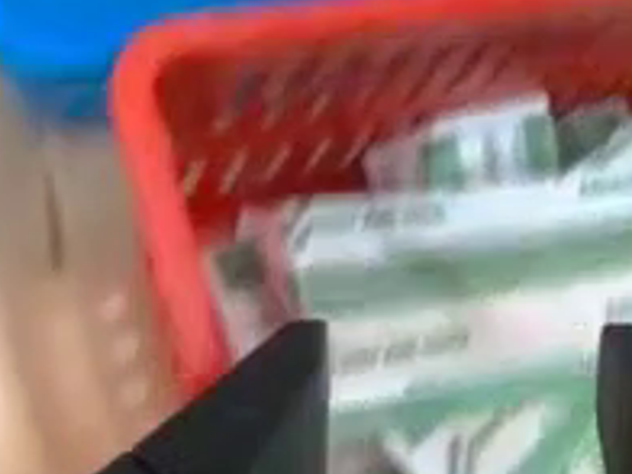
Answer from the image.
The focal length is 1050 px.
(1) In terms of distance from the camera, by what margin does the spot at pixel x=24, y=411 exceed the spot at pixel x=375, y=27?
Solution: The spot at pixel x=24, y=411 is 3.0 centimeters farther back.
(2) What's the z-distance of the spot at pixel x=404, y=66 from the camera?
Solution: It's about 14.4 centimeters away.
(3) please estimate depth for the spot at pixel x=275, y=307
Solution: 16.0 centimeters or so.
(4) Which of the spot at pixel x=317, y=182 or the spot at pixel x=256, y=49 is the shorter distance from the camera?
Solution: The nearer one is the spot at pixel x=256, y=49.
